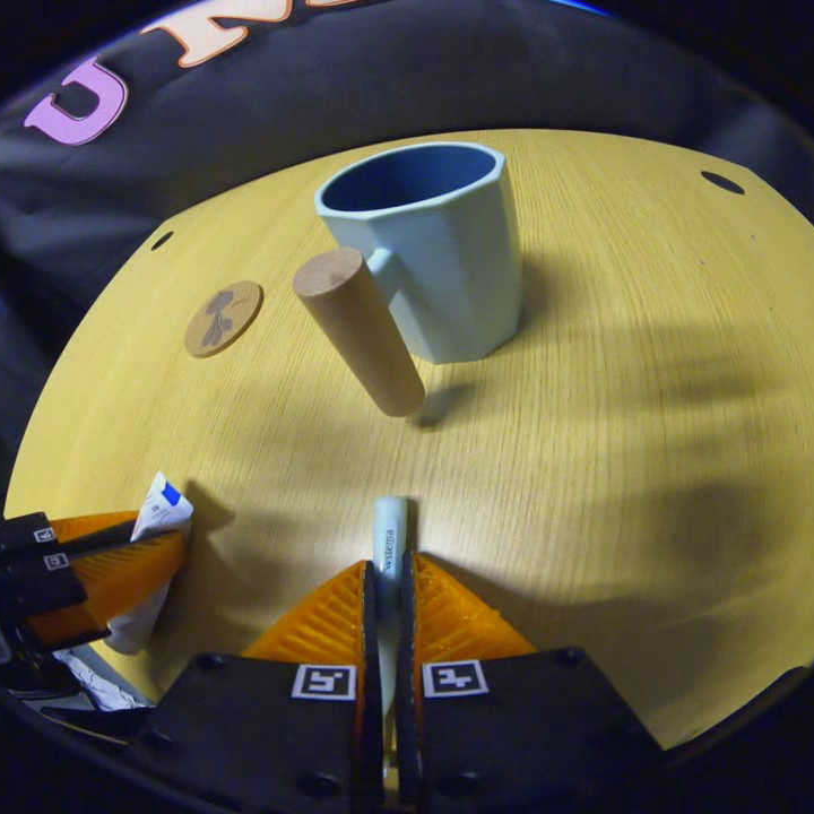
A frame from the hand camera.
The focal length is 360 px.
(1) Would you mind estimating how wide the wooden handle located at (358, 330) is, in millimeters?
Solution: 20 millimeters
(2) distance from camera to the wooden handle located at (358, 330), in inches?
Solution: 4.0 inches
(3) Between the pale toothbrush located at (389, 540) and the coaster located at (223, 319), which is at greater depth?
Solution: the coaster
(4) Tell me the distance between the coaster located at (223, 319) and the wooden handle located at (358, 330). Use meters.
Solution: 0.216 meters
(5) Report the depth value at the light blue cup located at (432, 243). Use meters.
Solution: 0.107 meters
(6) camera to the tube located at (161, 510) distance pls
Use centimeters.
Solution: 17.3 centimeters
